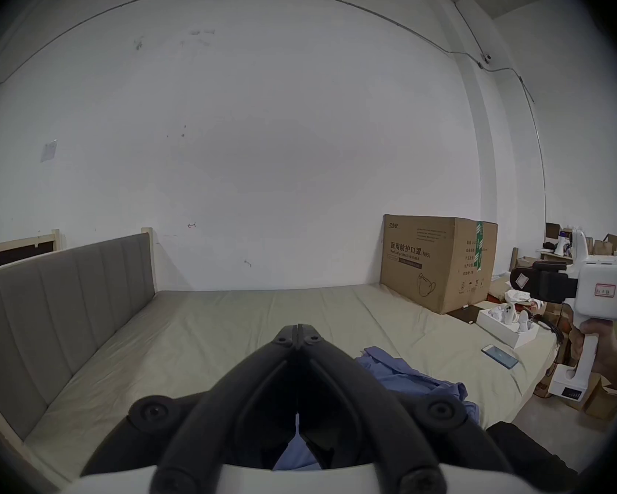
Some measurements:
Query: camera distance: the surface at (162, 326) less than the surface at (393, 297)?
Result: yes
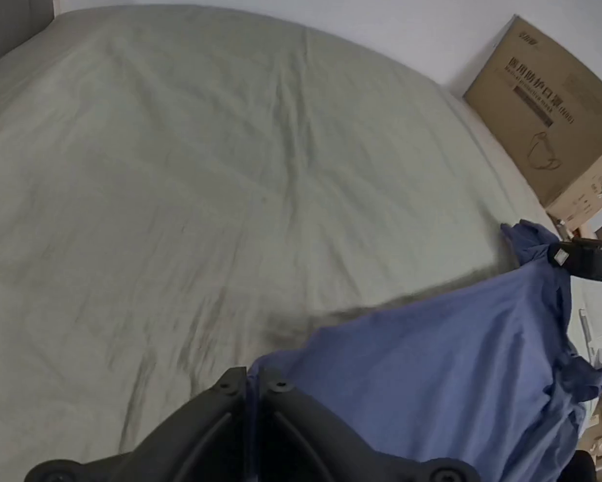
Query: camera distance: the surface at (225, 308) less than the surface at (34, 101)?
Result: yes
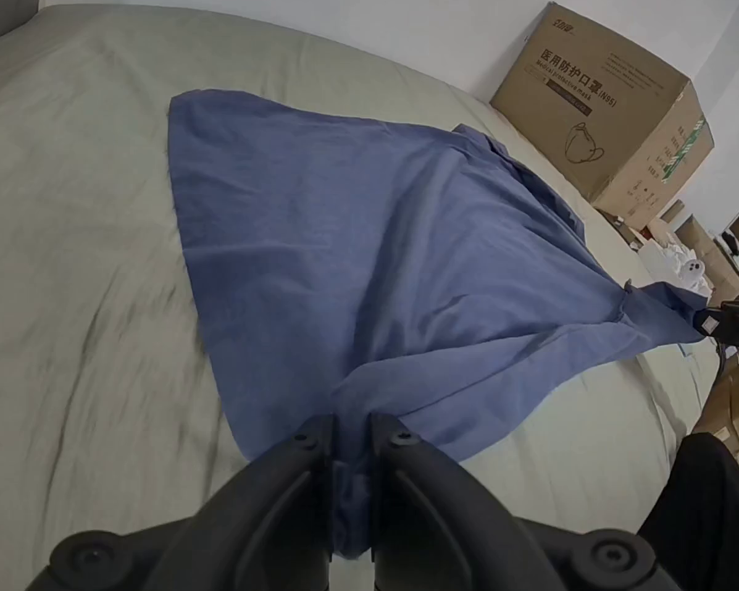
Query: camera distance: the surface at (626, 138) less than the surface at (339, 244)?
Result: no
